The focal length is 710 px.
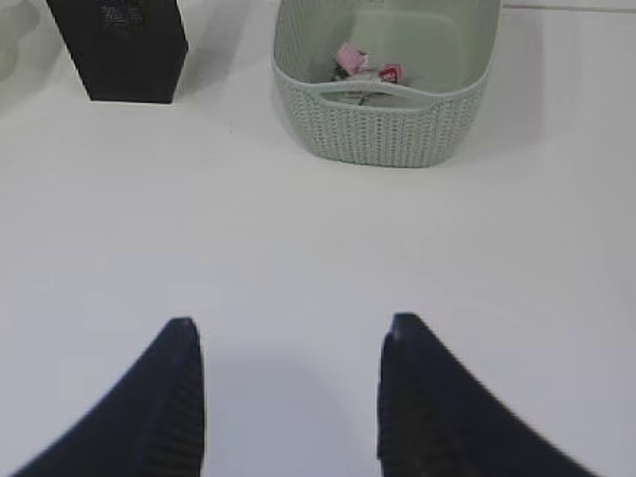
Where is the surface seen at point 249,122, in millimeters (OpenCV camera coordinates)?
(-55, -94, 568)

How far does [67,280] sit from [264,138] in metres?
0.18

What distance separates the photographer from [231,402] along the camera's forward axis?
441 mm

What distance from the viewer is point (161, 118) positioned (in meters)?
0.58

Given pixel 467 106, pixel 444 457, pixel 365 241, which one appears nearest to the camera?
pixel 444 457

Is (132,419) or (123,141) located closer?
(132,419)

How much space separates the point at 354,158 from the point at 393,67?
0.09 meters

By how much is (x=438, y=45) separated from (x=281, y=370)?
315 millimetres

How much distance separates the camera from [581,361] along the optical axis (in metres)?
0.44

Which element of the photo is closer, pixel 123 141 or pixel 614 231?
pixel 614 231

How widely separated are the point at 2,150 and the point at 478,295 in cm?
38.9

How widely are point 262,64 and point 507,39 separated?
210 mm

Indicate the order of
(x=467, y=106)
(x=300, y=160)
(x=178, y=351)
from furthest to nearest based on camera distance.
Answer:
(x=300, y=160), (x=467, y=106), (x=178, y=351)

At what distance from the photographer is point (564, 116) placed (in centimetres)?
55.0

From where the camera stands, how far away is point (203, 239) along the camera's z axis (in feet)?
1.67

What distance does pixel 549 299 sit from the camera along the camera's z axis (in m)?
0.47

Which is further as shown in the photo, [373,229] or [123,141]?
[123,141]

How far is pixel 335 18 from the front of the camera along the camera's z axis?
619 mm

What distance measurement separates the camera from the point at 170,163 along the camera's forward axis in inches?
21.62

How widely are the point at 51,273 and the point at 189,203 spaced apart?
10.8cm

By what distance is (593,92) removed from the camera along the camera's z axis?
1.843ft

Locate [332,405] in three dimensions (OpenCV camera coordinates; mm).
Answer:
(8, 99, 436)

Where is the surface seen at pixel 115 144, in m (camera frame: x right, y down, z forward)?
(-0.164, -0.076, 0.565)
